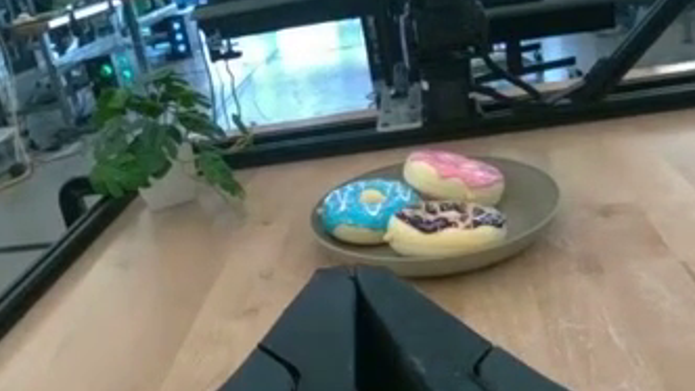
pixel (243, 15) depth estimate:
119.6 cm.
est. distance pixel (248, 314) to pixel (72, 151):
391.6 cm.
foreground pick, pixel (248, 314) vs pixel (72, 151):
Pixel (248, 314).
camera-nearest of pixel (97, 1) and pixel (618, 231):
Pixel (618, 231).
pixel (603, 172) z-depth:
59.9 cm.
